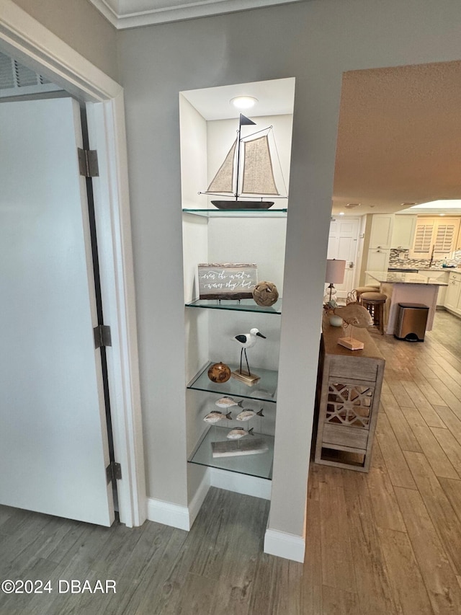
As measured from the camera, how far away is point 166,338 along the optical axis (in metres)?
1.49

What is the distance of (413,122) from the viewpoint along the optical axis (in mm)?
1598

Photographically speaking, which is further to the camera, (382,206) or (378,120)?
(382,206)

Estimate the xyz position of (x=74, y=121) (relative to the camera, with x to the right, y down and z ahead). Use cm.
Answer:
(-64, -76, 123)

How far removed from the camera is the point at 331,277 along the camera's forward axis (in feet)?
9.40

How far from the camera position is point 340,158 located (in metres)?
2.42

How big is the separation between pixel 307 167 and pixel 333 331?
66.5 inches

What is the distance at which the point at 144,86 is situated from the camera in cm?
126

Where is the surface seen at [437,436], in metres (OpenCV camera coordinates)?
(1.74, 1.09, 2.54)

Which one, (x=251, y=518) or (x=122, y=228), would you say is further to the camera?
(x=251, y=518)

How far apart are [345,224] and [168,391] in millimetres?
7559

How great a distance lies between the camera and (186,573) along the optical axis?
4.84 ft

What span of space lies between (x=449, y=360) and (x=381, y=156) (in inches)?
125

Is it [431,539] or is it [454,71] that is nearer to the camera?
[454,71]

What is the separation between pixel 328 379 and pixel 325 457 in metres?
0.68

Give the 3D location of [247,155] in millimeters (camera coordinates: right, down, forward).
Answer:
(76, -683, 1354)

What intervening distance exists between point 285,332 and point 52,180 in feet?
3.93

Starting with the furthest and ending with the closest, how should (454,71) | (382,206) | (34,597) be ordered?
(382,206) → (34,597) → (454,71)

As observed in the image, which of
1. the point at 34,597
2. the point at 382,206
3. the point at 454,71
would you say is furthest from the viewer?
the point at 382,206

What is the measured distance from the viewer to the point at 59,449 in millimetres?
1628

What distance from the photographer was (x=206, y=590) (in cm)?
140

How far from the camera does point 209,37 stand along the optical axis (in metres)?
1.15

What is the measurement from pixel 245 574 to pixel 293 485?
0.50m
